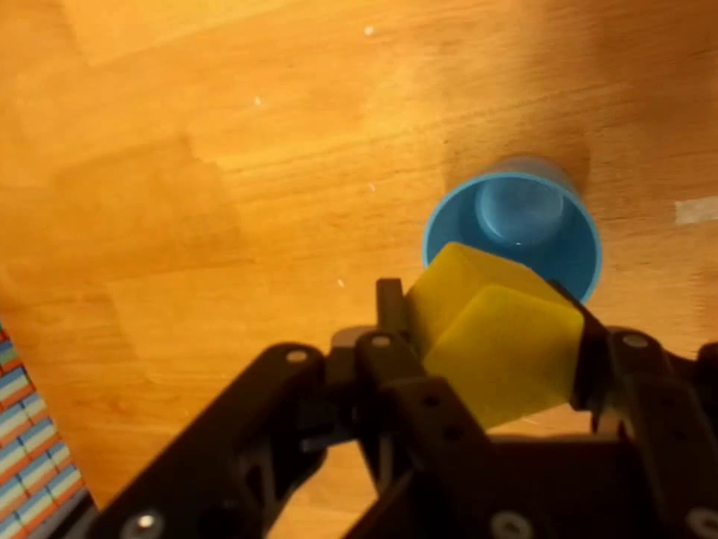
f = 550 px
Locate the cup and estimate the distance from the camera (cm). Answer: 523,213, 32 centimeters
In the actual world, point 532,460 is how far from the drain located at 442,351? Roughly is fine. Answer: I can't tell, because I don't see any drain.
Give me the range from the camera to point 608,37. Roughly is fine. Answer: 28 centimeters.
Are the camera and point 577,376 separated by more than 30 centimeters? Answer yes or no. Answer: No.
